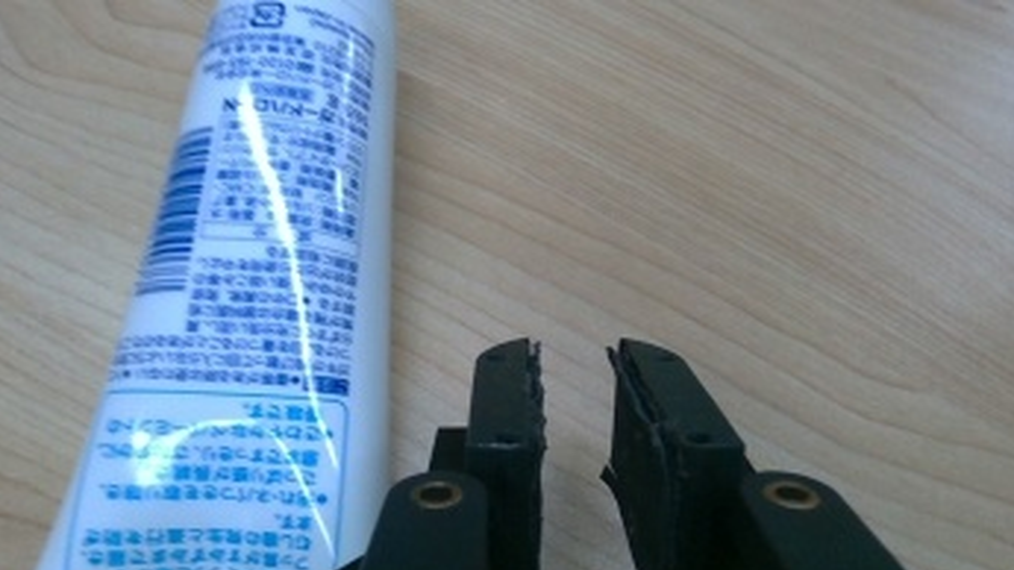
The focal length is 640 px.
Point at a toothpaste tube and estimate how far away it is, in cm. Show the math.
Position in the image: (233, 477)
Opposite edges: (125, 331), (387, 420)
Size in the image = sqrt((387 - 125)^2 + (420 - 331)^2) = 277 px
Physical size: about 4.6 cm
Distance = focal length * physical size / size in the image = 640 * 4.6 / 277 = 10.6 cm
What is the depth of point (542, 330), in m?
0.14
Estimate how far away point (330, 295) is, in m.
0.11
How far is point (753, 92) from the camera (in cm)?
17.9
